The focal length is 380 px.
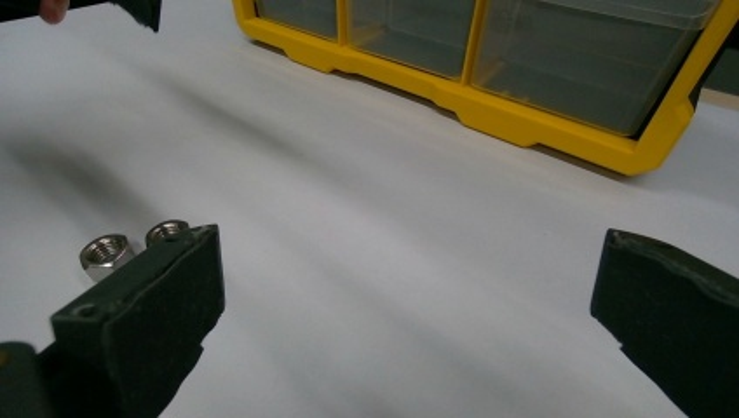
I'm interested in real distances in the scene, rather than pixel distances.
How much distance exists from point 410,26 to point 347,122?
0.087 metres

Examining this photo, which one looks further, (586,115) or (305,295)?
(586,115)

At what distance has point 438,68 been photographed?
0.290 m

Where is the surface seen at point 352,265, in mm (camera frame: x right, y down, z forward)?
(-8, 29, 192)

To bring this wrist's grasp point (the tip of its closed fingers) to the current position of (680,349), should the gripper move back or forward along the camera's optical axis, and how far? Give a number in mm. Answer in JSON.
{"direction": "back", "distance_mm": 44}

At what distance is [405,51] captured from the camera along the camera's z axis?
30.1 cm

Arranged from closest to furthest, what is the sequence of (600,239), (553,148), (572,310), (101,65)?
(572,310)
(600,239)
(553,148)
(101,65)

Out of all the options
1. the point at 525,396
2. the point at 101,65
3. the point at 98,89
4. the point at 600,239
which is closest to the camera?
the point at 525,396

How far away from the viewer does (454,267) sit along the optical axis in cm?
19.2

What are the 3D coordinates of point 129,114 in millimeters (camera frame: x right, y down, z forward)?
(-190, -76, 299)

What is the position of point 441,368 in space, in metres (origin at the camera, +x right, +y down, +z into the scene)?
(0.030, 0.065, 0.154)

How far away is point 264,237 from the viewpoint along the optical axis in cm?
20.5

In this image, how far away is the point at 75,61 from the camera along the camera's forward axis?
37.1 centimetres

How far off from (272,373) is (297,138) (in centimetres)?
17.0

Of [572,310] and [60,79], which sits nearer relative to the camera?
[572,310]

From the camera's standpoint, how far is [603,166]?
0.785ft

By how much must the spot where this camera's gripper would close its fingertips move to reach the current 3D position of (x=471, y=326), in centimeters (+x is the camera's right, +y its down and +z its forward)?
(3.7, 4.6, 5.6)

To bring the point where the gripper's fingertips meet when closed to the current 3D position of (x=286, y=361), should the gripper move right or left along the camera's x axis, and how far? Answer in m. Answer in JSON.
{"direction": "left", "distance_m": 0.043}

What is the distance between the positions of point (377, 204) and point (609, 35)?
160 millimetres

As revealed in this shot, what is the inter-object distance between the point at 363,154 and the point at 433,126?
0.209 ft

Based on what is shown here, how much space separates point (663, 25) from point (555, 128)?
74 millimetres

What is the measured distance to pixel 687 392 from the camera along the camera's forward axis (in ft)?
0.225

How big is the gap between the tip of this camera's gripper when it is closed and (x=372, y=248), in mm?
89

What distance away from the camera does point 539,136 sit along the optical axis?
10.07 inches

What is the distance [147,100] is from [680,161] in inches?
16.03

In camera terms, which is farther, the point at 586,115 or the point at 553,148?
the point at 553,148

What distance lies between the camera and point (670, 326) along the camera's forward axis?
0.230 ft
